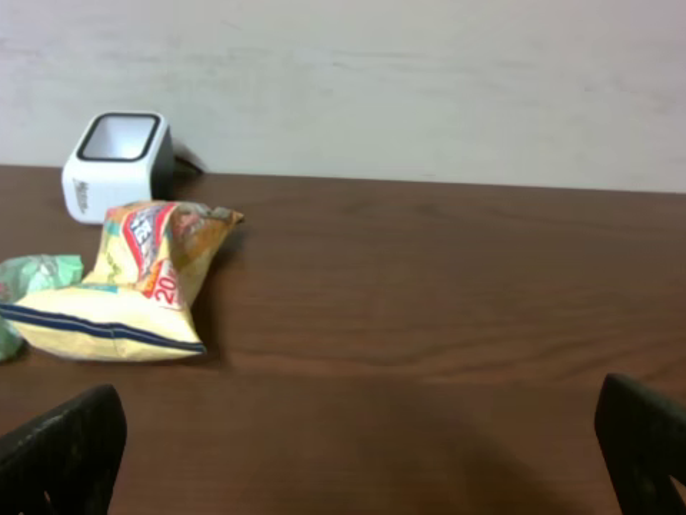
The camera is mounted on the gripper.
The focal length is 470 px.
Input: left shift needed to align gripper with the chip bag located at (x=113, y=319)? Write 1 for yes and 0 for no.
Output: 1
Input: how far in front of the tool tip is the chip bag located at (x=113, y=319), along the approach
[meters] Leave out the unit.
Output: 0.170
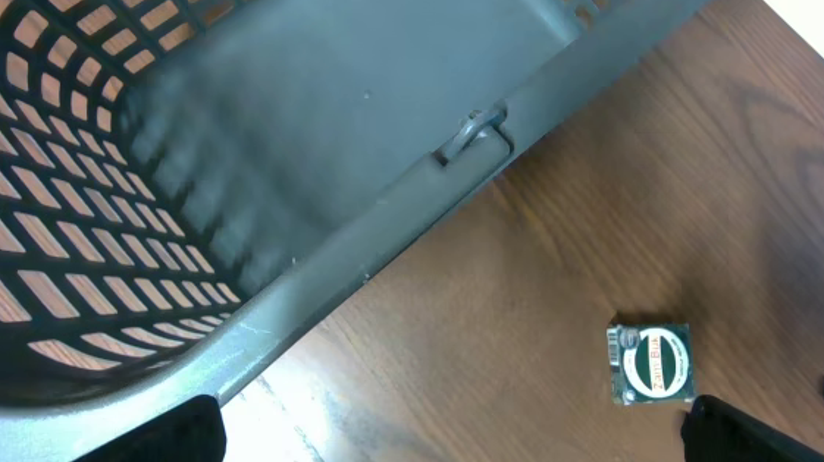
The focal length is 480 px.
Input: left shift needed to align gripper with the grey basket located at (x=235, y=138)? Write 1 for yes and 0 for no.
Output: 1
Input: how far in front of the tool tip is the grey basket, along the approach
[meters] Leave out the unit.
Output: 0.327
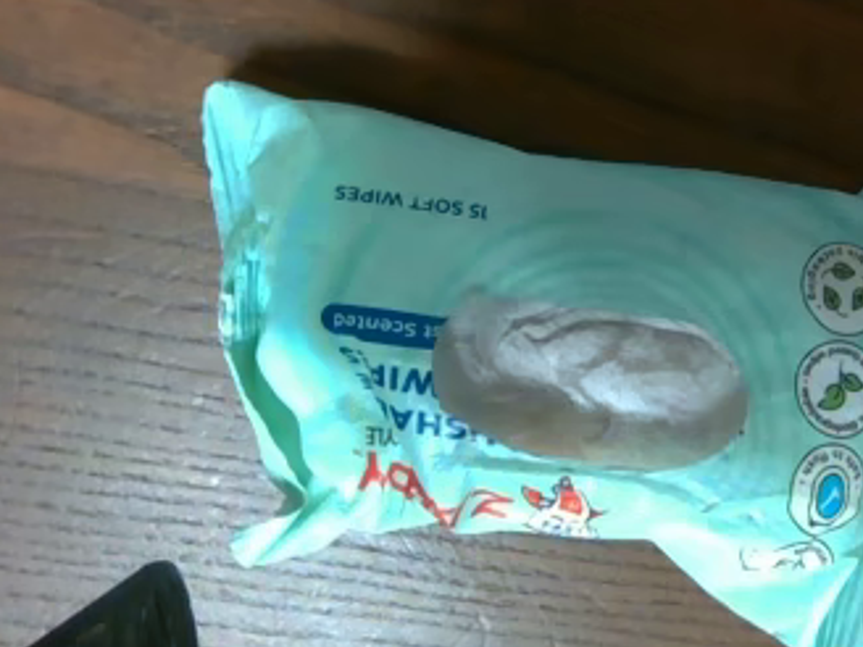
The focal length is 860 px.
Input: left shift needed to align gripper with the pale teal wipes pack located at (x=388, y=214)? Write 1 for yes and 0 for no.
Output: 1
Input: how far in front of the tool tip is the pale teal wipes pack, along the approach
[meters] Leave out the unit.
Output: 0.044
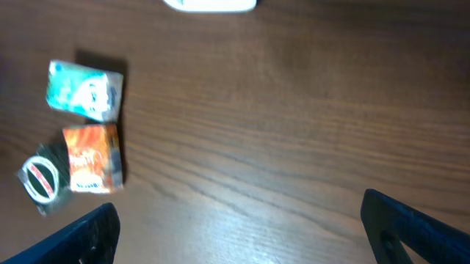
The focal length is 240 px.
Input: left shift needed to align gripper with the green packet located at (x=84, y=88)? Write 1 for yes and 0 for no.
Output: 1
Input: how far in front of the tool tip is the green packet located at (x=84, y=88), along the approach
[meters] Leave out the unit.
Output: 0.161
